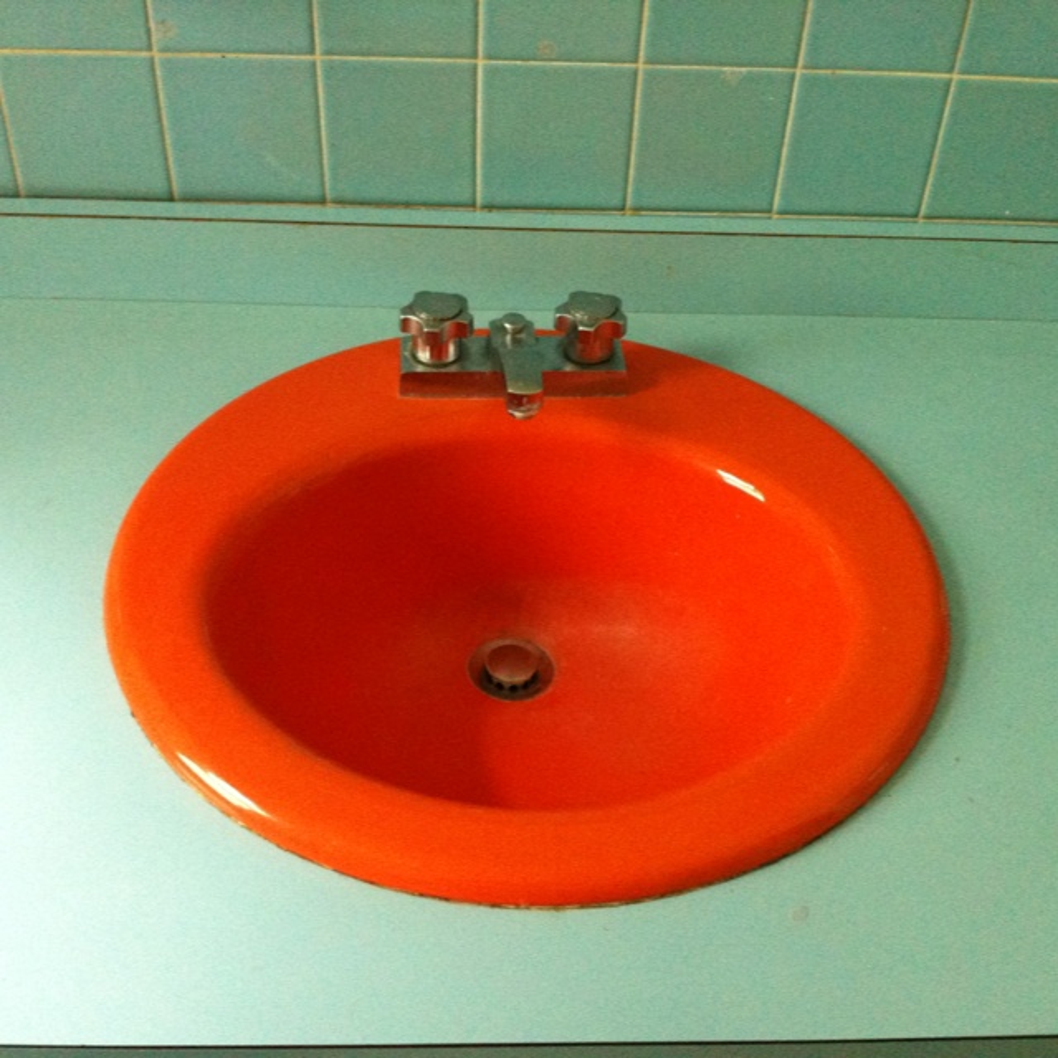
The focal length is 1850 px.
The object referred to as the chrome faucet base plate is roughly 0.149 m long.
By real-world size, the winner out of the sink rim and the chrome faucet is the sink rim.
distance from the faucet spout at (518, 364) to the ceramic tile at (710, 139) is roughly 0.238 m
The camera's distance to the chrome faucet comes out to 1.192 m.
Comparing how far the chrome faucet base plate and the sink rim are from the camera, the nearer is the sink rim.
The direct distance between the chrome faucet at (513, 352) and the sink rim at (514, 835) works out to 0.349 m.
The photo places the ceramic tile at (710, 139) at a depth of 1.282 m.
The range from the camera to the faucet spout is 1.174 m.
